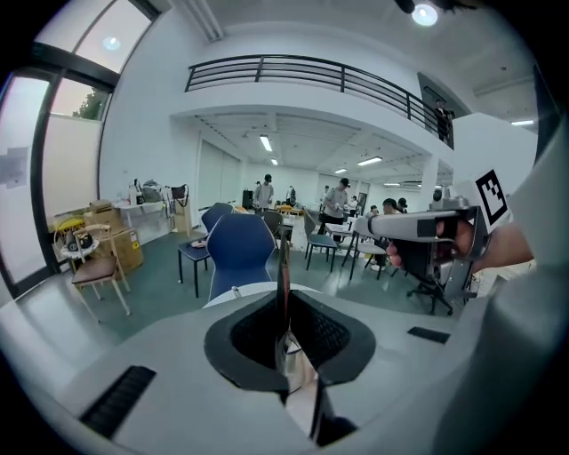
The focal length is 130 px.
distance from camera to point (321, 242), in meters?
roughly 1.873 m
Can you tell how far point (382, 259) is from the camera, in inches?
roughly 69.5 in
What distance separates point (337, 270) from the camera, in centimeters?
roughly 207.3 cm
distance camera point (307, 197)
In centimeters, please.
roughly 732.9 cm
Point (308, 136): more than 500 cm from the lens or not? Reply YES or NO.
NO
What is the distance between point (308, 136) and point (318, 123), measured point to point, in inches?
roughly 34.2 in
